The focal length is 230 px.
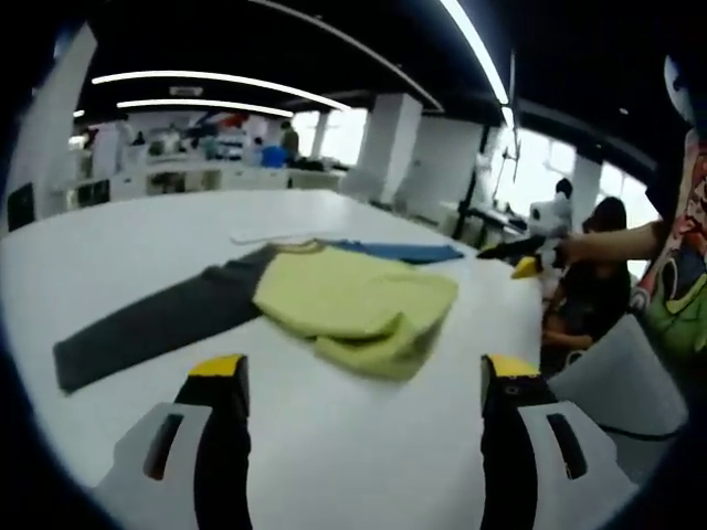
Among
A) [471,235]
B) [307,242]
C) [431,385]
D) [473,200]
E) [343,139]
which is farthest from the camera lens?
[343,139]

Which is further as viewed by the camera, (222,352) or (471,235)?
(471,235)

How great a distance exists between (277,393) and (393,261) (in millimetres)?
389

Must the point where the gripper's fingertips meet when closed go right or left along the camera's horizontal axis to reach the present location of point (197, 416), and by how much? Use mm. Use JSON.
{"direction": "left", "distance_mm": 52}

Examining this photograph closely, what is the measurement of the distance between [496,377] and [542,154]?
5.093 metres

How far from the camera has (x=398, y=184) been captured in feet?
14.706

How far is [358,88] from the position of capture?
420.8 centimetres

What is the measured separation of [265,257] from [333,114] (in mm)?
6125

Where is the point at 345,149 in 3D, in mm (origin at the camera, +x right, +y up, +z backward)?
(-418, 2584, -5140)

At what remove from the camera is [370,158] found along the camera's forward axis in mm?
4329

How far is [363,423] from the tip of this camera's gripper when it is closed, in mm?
106

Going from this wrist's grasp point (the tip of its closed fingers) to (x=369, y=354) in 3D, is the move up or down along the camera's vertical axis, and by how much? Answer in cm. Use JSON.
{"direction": "down", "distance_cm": 4.9}

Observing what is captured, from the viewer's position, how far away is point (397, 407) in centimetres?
19.2

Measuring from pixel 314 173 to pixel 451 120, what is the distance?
3472 millimetres

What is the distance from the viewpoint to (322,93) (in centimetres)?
457.6

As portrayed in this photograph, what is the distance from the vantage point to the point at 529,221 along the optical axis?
352 millimetres

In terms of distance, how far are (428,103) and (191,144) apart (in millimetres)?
5628

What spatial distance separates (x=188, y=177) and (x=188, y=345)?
15.306 ft

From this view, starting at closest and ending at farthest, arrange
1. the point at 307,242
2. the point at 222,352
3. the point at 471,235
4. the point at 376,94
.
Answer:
the point at 222,352
the point at 307,242
the point at 471,235
the point at 376,94

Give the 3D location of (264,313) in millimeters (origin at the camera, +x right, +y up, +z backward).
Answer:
(-126, -70, -278)

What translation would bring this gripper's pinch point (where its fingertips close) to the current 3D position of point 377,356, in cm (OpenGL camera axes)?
(1.7, -4.9, -10.1)

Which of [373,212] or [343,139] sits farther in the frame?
[343,139]

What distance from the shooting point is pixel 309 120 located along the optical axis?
553.5cm

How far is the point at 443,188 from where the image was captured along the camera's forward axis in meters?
4.472

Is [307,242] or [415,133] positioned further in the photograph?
[415,133]

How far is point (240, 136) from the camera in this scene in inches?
193.68

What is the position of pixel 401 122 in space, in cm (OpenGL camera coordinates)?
(73.6, 260.2, -389.5)
